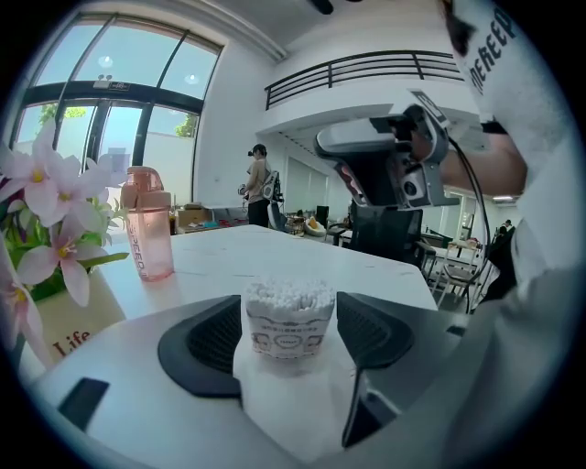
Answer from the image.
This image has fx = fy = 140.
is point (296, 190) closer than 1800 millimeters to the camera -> no
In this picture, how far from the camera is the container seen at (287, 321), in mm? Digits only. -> 89
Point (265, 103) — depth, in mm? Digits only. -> 2491
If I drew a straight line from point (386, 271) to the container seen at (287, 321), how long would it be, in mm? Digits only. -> 313
